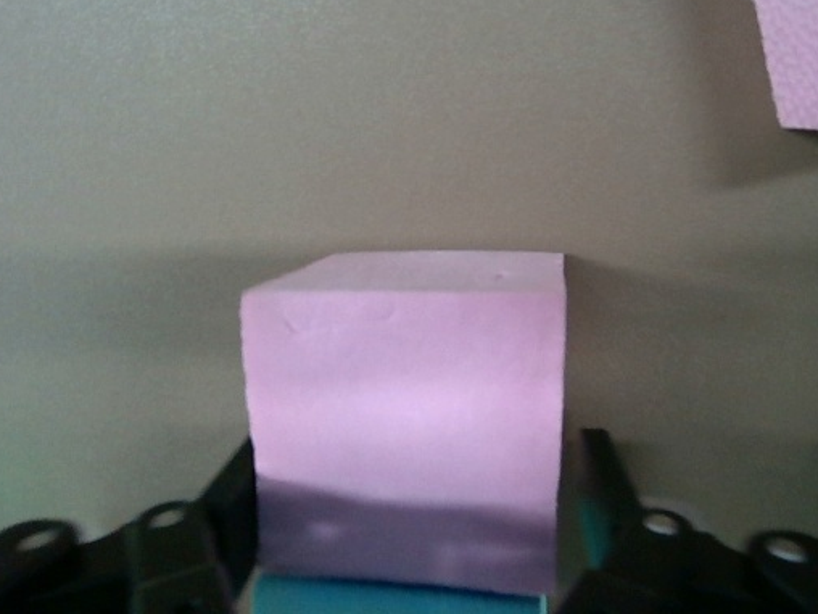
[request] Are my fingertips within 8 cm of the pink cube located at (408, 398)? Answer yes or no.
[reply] yes
